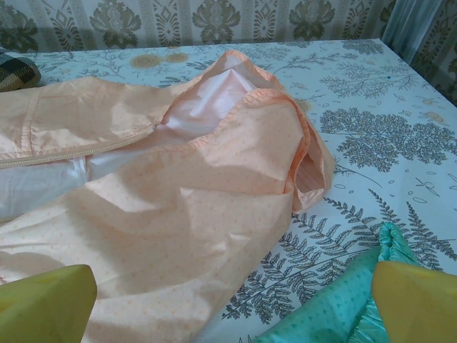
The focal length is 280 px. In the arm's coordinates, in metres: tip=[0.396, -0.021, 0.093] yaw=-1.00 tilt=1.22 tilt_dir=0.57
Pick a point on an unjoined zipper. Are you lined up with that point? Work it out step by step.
Unjoined zipper: pixel (27, 161)
Going straight down, the gripper lands at: (233, 339)
Gap right in the picture ~ -0.149 m
Gap up in the picture ~ 0.109 m
Picture right, in the arm's axes = (cos(yaw), sin(yaw)) = (cos(-1.00), sin(-1.00)) = (0.540, -0.841)
Picture up, in the arm's axes = (-sin(yaw), cos(yaw)) = (0.841, 0.540)
Move = gap right * picture right + gap up * picture up = -0.149 * (0.540, -0.841) + 0.109 * (0.841, 0.540) = (0.011, 0.184) m
Target = tip + move = (0.396, -0.021) + (0.011, 0.184) = (0.407, 0.163) m
Distance to move = sqrt(0.011**2 + 0.184**2) = 0.184 m
Lined up (within 0.02 m)? 0.184 >= 0.02, so no
